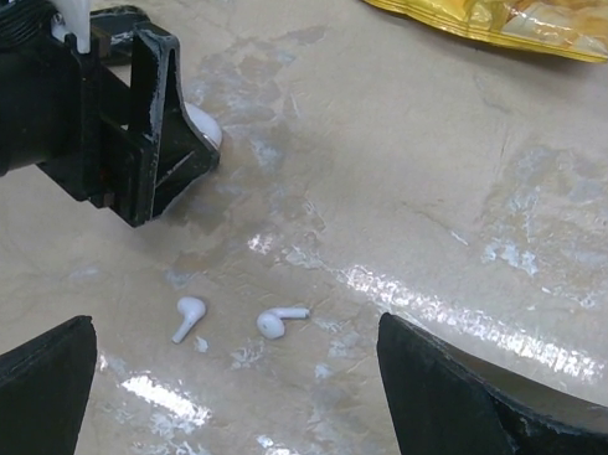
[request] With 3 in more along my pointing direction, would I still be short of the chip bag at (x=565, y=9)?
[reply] Yep
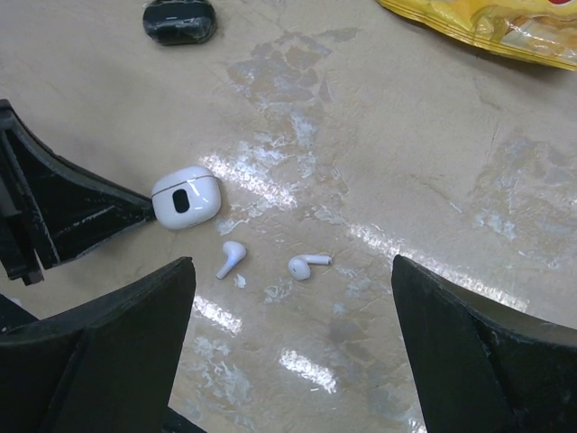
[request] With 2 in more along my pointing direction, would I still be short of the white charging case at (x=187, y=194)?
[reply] Yep
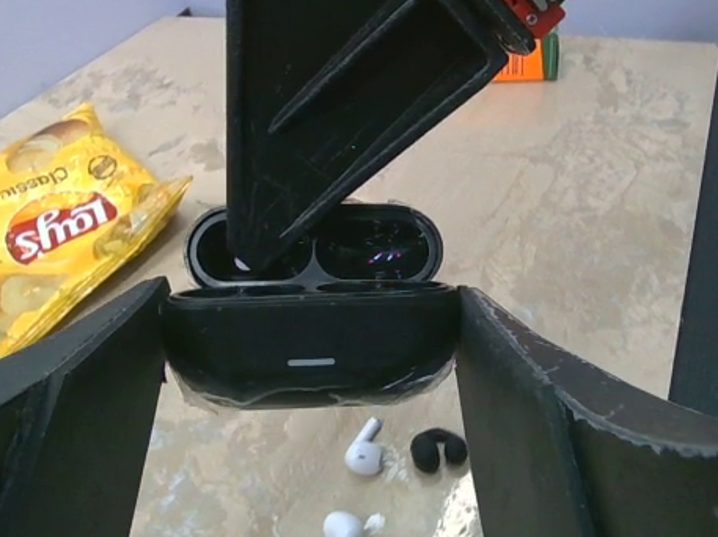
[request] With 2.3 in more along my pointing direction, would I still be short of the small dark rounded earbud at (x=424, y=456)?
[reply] Nope
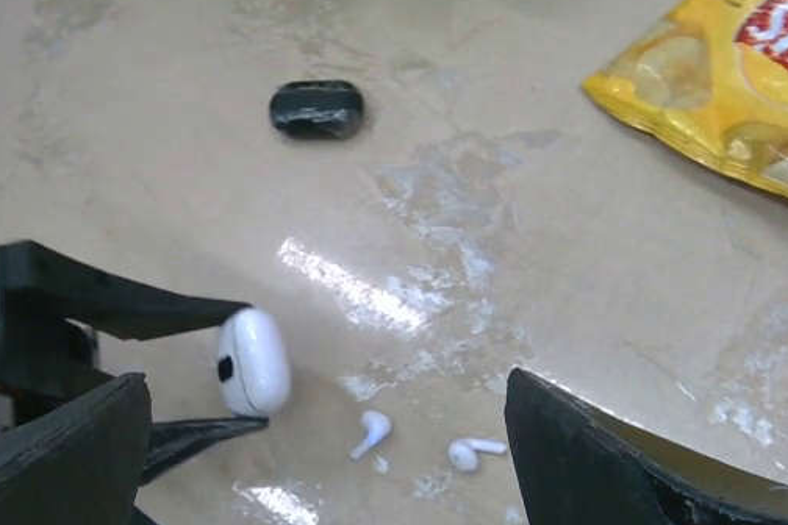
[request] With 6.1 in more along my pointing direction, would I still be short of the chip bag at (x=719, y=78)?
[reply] Yep
